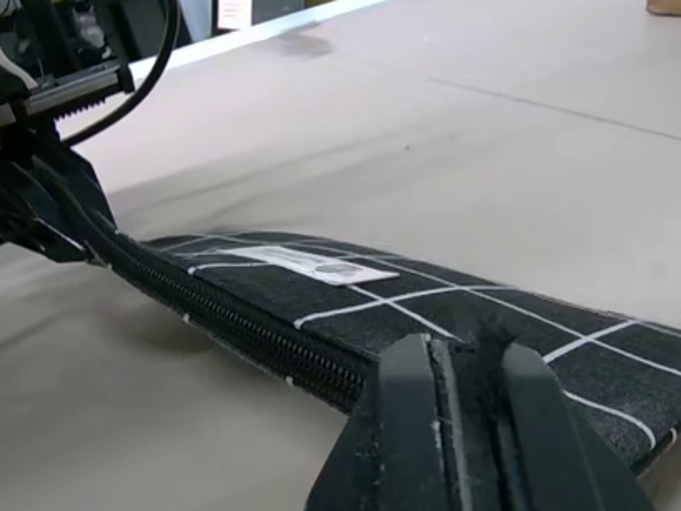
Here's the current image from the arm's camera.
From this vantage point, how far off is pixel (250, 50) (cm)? 85 centimeters
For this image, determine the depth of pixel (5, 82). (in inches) 10 inches
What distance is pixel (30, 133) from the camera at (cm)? 27 centimeters
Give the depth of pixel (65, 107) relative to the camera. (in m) 0.27 meters
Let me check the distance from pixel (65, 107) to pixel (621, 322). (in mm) 223 millimeters
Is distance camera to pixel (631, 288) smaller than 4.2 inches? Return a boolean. false
